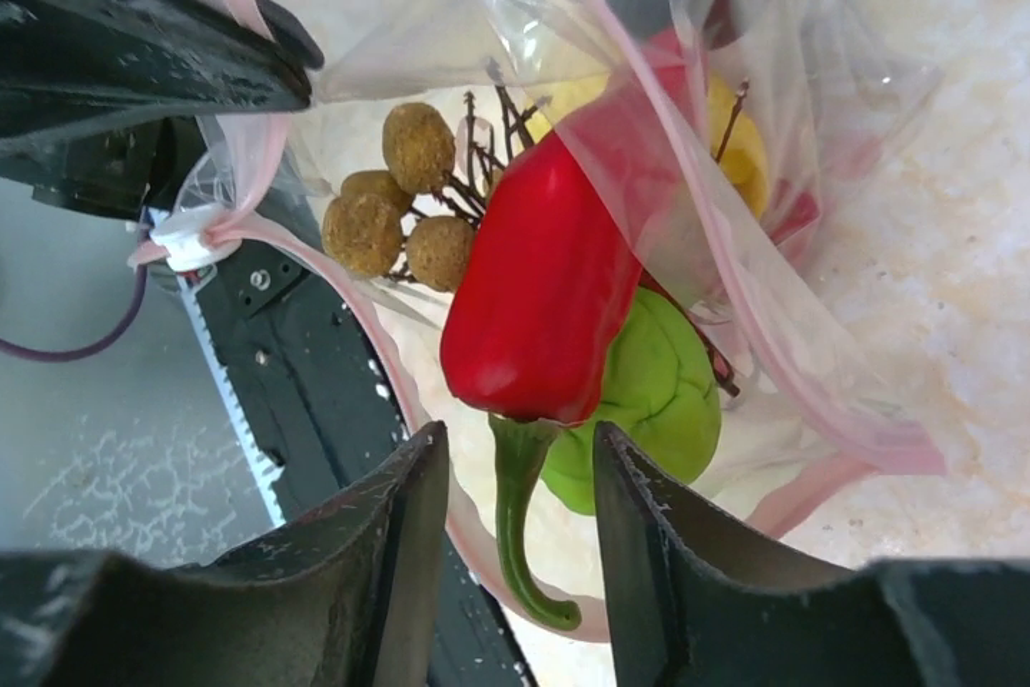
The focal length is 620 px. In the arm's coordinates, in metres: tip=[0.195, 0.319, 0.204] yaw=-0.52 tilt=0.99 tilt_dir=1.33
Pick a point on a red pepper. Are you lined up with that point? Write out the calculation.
Red pepper: at (548, 286)
Going straight down, the gripper lands at: (521, 433)
Gap right in the image ≈ 0.008 m
Gap up in the image ≈ 0.034 m
Image right, in the arm's axes = (cos(yaw), sin(yaw)) = (cos(-0.52), sin(-0.52)) = (0.868, -0.497)
Image up, in the arm's axes = (-sin(yaw), cos(yaw)) = (0.497, 0.868)
Move = gap right × image right + gap up × image up = 0.008 × (0.868, -0.497) + 0.034 × (0.497, 0.868) = (0.024, 0.026) m
New position = tip + move = (0.195, 0.319) + (0.024, 0.026) = (0.219, 0.345) m
Distance to move = √(0.024² + 0.026²) = 0.035 m
Lined up (within 0.02 m)? 0.035 ≥ 0.02, so no
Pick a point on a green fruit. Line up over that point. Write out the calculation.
Green fruit: at (655, 394)
Going straight down, the gripper lands at: (521, 433)
Gap right in the image ≈ 0.026 m
Gap up in the image ≈ 0.009 m
Image right, in the arm's axes = (cos(yaw), sin(yaw)) = (cos(-0.52), sin(-0.52)) = (0.868, -0.497)
Image up, in the arm's axes = (-sin(yaw), cos(yaw)) = (0.497, 0.868)
Move = gap right × image right + gap up × image up = 0.026 × (0.868, -0.497) + 0.009 × (0.497, 0.868) = (0.027, -0.005) m
New position = tip + move = (0.195, 0.319) + (0.027, -0.005) = (0.222, 0.314) m
Distance to move = √(0.027² + (-0.005)²) = 0.027 m
Lined up already (within 0.02 m)? 0.027 ≥ 0.02, so no
